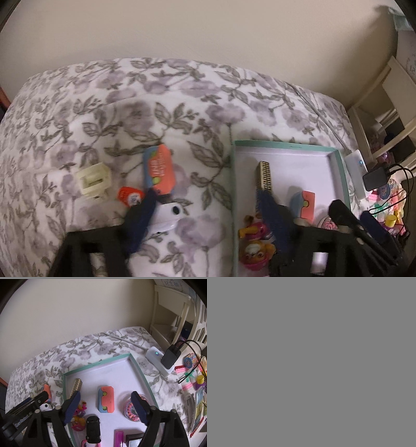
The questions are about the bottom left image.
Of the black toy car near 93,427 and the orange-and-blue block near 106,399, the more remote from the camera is the orange-and-blue block.
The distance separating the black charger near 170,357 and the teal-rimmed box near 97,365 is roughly 22cm.
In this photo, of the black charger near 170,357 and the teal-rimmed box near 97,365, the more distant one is the teal-rimmed box.
